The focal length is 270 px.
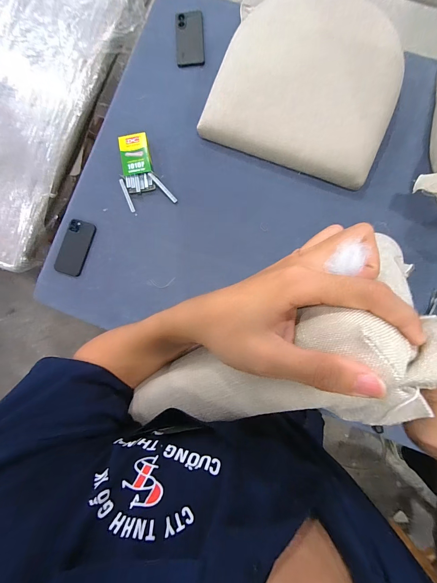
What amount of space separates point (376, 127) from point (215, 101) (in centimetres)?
39.7

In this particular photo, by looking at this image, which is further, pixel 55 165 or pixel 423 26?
pixel 423 26

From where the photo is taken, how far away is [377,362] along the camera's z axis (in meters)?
0.145

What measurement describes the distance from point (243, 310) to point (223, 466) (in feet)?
0.368

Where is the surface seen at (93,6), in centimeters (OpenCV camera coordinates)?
(-37.2, -84.7, 80.0)

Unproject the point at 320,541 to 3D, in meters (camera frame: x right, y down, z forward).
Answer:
(0.063, 0.155, 0.167)

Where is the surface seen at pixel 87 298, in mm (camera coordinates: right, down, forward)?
(-352, 20, 725)

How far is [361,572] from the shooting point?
0.156m

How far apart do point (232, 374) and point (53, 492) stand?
0.418 feet

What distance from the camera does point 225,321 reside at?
185mm

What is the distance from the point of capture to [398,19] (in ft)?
4.024

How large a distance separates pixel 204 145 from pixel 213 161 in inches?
2.05

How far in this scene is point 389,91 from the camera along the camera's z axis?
2.085 ft

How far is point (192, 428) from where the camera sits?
0.218 metres

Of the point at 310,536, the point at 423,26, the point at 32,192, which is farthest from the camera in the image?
the point at 423,26

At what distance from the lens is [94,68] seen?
0.793 meters

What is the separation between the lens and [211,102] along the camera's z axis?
2.253ft

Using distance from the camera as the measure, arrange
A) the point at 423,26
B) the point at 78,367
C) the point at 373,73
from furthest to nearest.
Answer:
1. the point at 423,26
2. the point at 373,73
3. the point at 78,367

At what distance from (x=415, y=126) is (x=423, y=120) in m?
0.023

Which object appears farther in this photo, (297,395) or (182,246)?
(182,246)

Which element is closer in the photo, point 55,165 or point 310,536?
point 310,536

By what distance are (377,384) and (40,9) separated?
125.5 cm

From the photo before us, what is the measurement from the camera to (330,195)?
2.281ft
